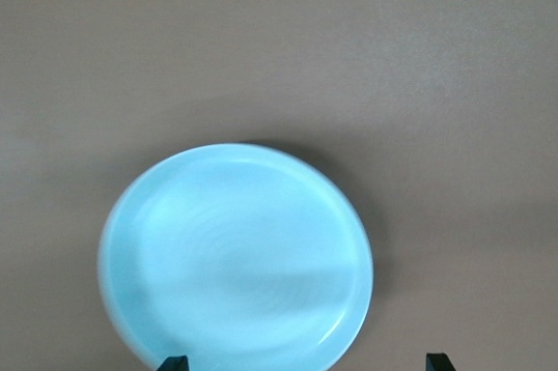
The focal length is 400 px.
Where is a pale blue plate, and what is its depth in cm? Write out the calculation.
Location: (235, 266)
Edge pixels: (99, 270), (371, 270)
Size in pixels = 371 − 99 = 272 px
True size ≈ 19.0 cm
Depth = focal length × true size / size in pixels = 400 × 19.0 / 272 = 27.9 cm
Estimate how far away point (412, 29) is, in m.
0.256
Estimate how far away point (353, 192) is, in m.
0.282
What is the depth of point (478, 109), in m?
0.268
